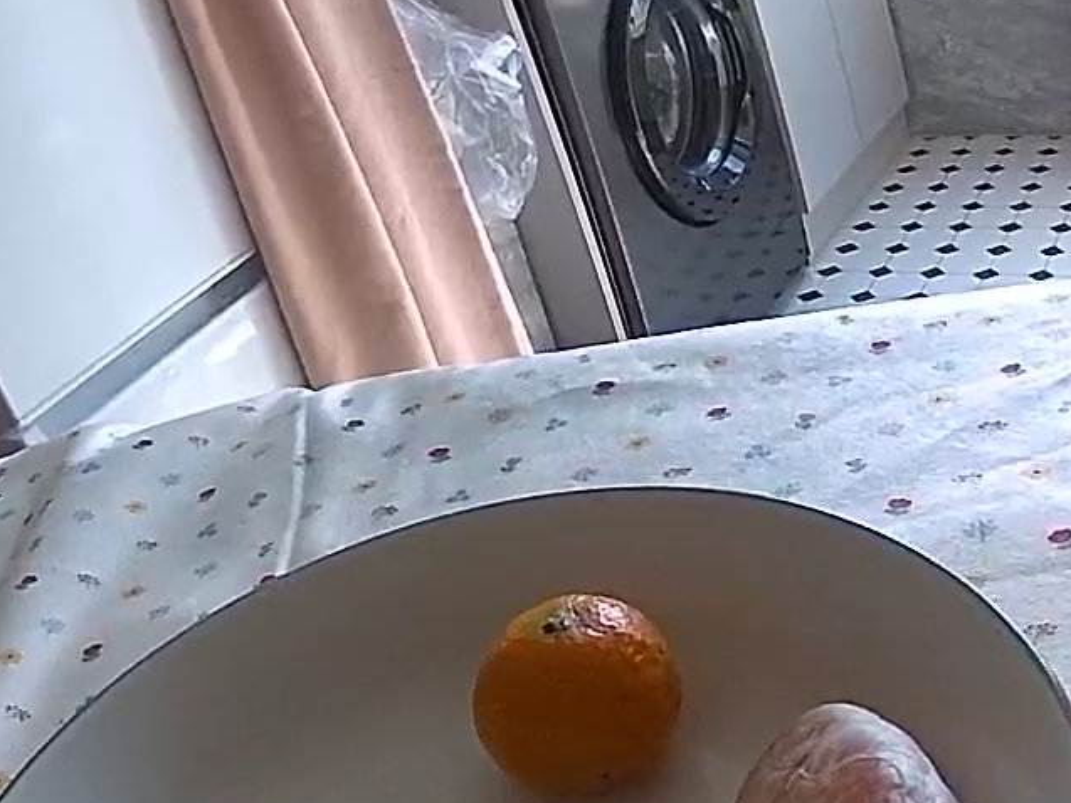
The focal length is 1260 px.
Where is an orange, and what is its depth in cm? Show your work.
Pixel: (574, 684)
Edges: (477, 728), (675, 662)
Apparent size = √((675 − 477)² + (728 − 662)²) = 209 px
Physical size ≈ 4.0 cm
Distance = focal length × physical size ÷ apparent size = 1260 × 4.0 ÷ 209 = 24.1 cm
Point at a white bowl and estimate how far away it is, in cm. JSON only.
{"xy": [313, 708], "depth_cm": 26.9}
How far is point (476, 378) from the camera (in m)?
0.423
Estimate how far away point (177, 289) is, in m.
1.141
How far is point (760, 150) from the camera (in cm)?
185.7
